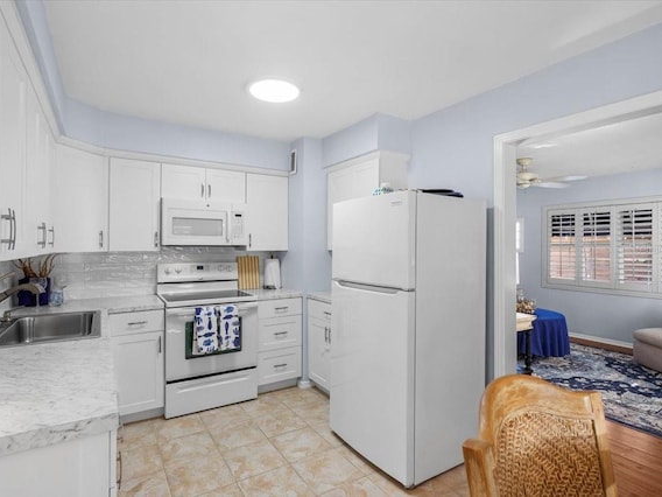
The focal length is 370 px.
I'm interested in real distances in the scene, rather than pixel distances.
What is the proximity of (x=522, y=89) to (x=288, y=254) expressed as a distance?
2.47 meters

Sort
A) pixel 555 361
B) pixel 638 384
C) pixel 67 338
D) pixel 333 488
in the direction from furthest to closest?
1. pixel 555 361
2. pixel 638 384
3. pixel 333 488
4. pixel 67 338

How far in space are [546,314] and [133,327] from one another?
4.53m

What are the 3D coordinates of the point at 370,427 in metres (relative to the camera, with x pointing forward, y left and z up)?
(2.32, -0.24, -1.11)

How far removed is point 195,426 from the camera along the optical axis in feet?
9.04

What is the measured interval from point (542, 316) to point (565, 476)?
3.83m

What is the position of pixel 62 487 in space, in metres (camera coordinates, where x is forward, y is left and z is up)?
(1.00, 0.75, -0.67)

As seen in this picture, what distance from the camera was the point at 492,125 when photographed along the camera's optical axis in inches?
100

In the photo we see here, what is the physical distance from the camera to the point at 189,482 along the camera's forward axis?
6.96ft

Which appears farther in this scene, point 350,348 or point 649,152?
point 649,152

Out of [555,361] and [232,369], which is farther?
[555,361]

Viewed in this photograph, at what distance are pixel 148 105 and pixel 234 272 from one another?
67.4 inches

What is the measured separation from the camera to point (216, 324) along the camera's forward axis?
117 inches

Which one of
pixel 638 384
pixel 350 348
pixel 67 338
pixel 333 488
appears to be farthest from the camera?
pixel 638 384

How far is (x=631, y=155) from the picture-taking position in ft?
14.7

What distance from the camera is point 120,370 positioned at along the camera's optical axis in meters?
2.67

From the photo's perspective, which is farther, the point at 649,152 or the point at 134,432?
the point at 649,152

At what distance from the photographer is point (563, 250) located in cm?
609

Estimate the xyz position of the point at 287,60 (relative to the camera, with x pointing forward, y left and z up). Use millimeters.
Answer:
(2149, 258, 1099)

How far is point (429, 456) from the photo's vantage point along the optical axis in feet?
7.12

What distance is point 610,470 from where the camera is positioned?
3.63ft

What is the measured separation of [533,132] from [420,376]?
1602 millimetres

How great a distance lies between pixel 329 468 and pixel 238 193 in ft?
8.09
